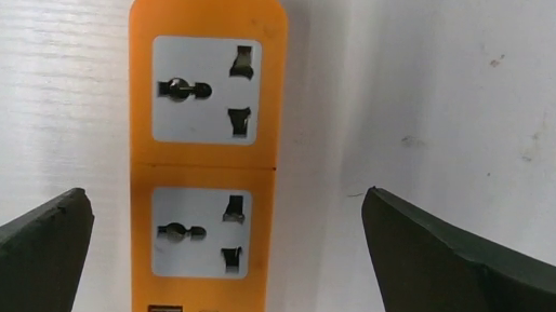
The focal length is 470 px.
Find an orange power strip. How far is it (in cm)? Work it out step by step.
Pixel: (207, 35)
Edge pixels: (131, 193), (273, 193)
Apparent size = 273 - 131 = 142 px
Real size ~ 4.7 cm
Distance from the camera = focal length * real size / apparent size = 470 * 4.7 / 142 = 15.6 cm
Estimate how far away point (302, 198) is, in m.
0.187
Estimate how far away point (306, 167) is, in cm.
18.3
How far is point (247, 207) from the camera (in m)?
0.158
